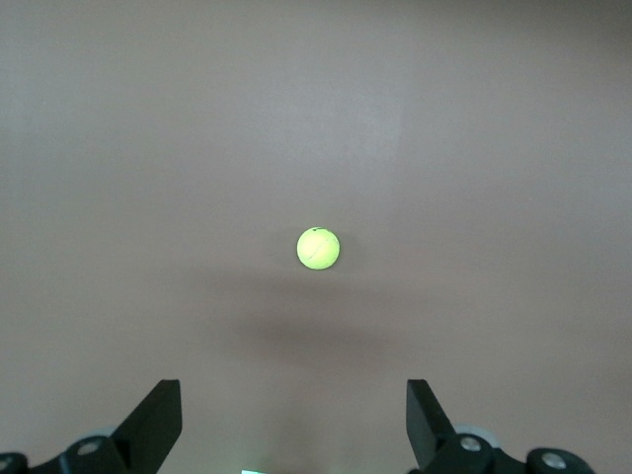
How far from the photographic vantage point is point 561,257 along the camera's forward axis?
0.616 m

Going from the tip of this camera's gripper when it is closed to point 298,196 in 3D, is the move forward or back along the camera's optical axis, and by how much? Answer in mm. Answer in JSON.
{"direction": "forward", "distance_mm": 453}

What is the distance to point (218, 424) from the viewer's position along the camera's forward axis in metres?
0.680

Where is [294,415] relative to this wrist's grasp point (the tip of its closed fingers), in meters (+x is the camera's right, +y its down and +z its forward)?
(-0.032, 0.245, 0.508)

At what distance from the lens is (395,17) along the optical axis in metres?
0.573

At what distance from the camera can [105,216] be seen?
63.3 centimetres

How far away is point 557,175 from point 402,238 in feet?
0.857

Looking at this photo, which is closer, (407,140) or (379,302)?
(407,140)

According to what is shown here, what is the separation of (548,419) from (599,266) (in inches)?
10.92

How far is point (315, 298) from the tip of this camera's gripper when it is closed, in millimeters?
478

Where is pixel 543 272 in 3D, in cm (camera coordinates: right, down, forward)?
(36.7, 5.0, 62.1)

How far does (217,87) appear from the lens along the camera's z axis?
59.6 centimetres

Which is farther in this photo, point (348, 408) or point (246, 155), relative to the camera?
point (348, 408)

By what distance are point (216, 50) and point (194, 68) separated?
0.045 meters

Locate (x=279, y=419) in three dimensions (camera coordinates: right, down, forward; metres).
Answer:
(-0.069, 0.315, 0.675)

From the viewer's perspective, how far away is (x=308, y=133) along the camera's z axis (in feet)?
1.976

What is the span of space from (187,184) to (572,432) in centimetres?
78.1

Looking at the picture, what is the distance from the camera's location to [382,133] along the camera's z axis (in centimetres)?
59.8

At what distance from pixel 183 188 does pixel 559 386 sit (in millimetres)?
716

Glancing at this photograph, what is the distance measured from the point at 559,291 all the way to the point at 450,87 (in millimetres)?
376

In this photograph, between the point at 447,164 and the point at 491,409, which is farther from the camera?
the point at 491,409

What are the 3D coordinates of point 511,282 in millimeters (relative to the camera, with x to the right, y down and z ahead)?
(315, 68, 625)

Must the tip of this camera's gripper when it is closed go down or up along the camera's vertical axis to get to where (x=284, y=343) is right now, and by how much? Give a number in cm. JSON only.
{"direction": "down", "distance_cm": 11.2}

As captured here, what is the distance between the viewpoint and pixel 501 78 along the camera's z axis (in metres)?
0.580

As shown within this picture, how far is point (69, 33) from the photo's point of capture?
0.592 meters
